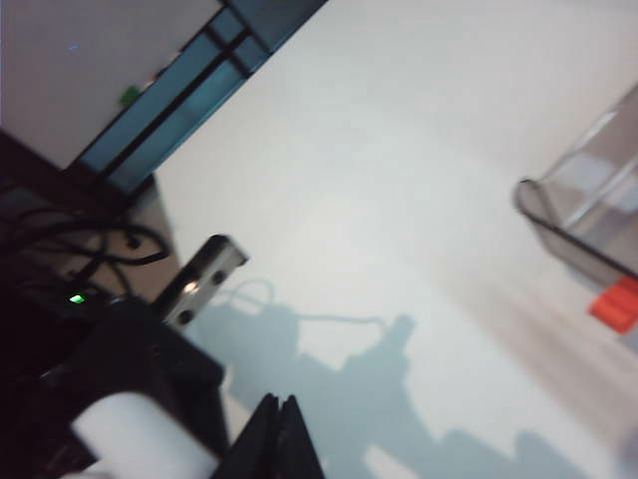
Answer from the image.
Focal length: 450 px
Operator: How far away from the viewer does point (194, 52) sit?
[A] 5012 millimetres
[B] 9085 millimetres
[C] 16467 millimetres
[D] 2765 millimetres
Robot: [D] 2765 millimetres
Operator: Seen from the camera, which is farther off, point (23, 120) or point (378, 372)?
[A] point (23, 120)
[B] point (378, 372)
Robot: [A] point (23, 120)
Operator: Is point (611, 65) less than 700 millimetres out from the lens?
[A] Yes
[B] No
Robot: [A] Yes
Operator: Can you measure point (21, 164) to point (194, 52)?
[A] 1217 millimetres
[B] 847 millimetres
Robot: [A] 1217 millimetres
